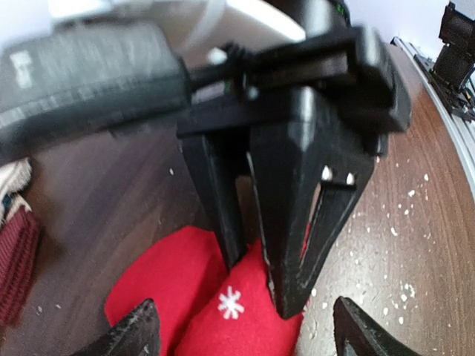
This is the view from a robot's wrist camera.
Does the red sock near column 180, row 272 lie on the left-hand or right-hand side of the gripper? Left.
Range to the red sock near column 180, row 272 (inches)? 4.7 in.
